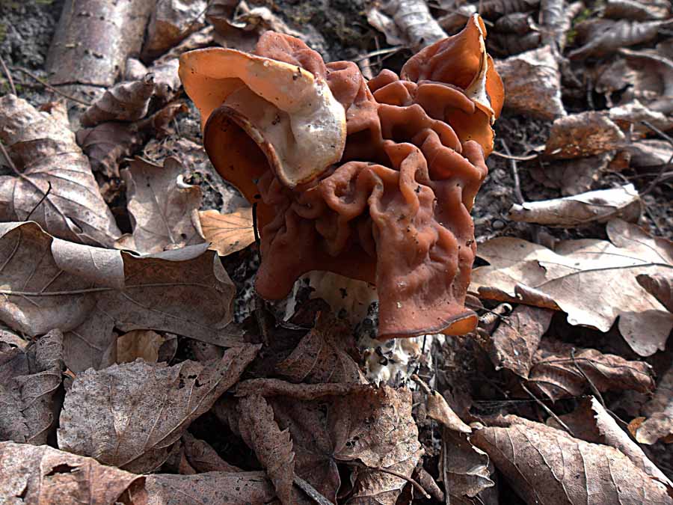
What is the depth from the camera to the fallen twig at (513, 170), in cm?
36.7
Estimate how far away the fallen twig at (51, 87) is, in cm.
48.5
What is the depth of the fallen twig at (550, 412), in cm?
22.6
